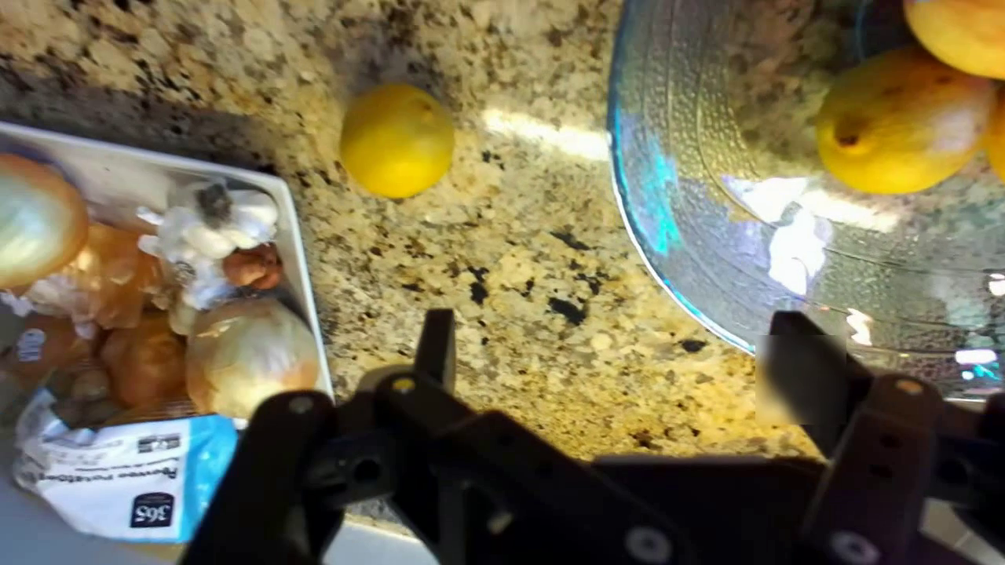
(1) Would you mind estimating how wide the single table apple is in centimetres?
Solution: 5.7cm
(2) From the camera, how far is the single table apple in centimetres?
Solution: 28.2cm
